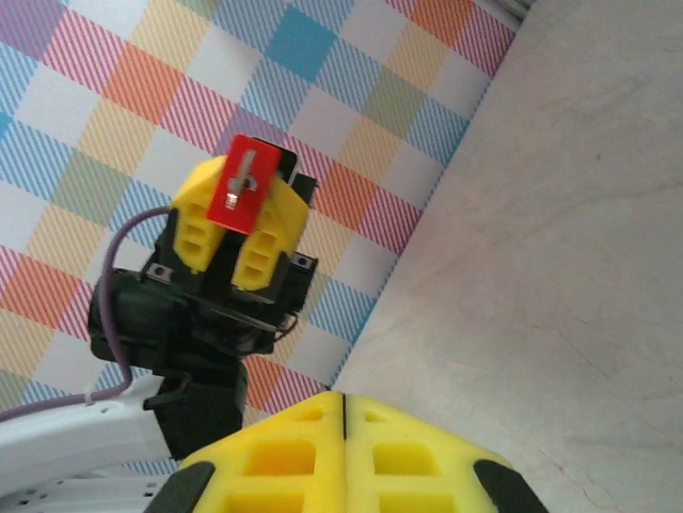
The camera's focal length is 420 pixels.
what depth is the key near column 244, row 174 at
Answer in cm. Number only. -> 17
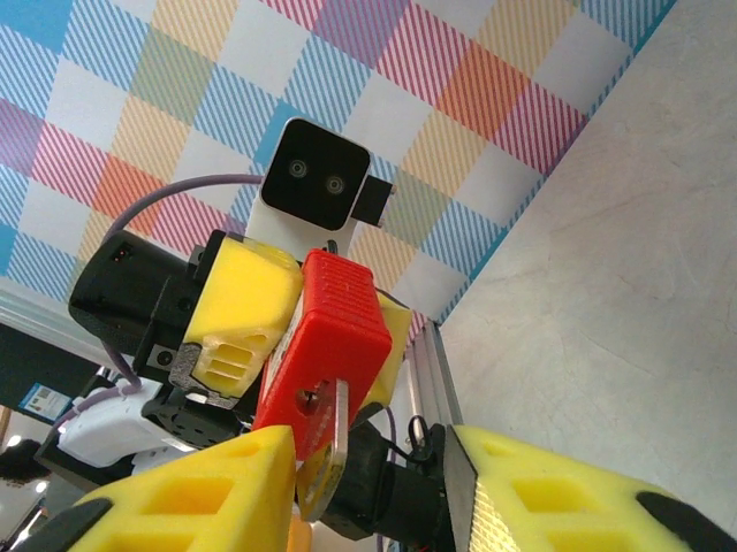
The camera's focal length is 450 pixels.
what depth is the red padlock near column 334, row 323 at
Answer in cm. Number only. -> 9
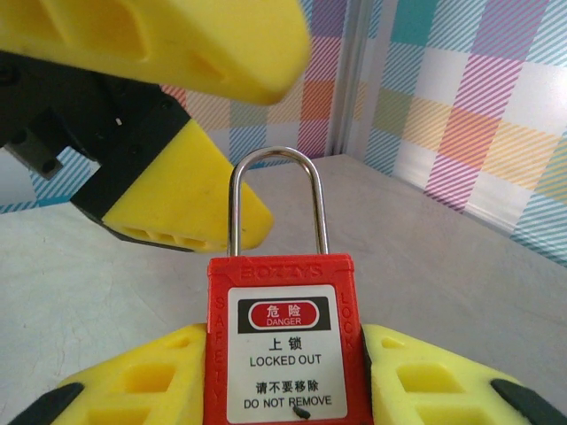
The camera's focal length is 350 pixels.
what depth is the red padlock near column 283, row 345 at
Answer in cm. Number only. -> 8
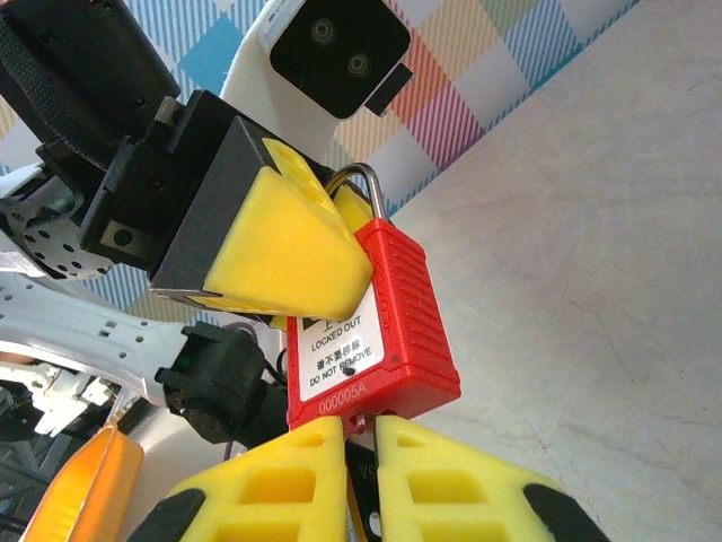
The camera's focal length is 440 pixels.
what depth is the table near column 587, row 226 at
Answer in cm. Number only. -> 38
